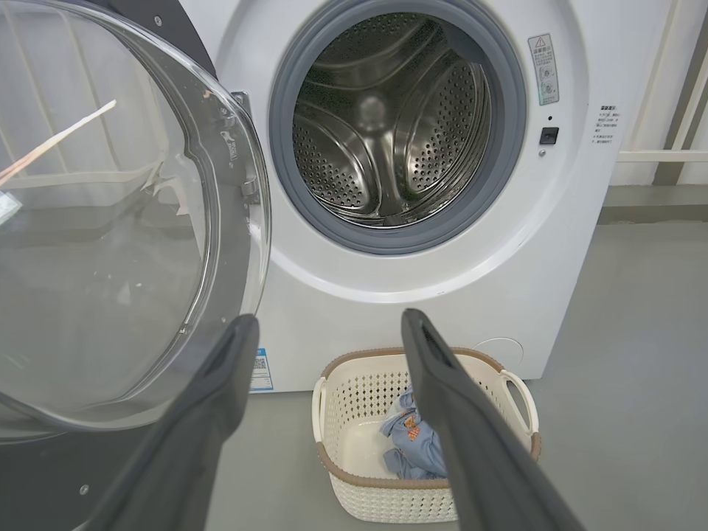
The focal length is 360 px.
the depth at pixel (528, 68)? Approx. 42.3 centimetres.
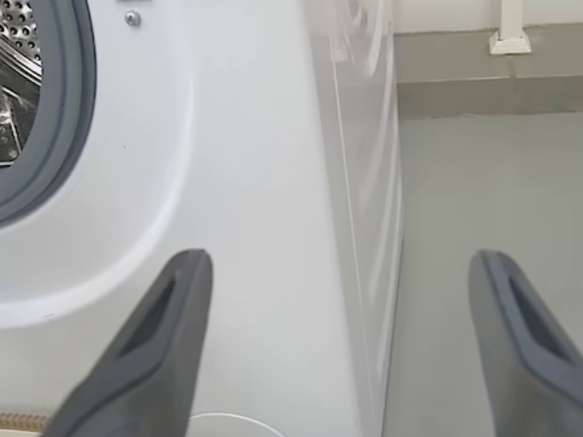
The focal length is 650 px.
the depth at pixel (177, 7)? Approx. 32.8 centimetres.
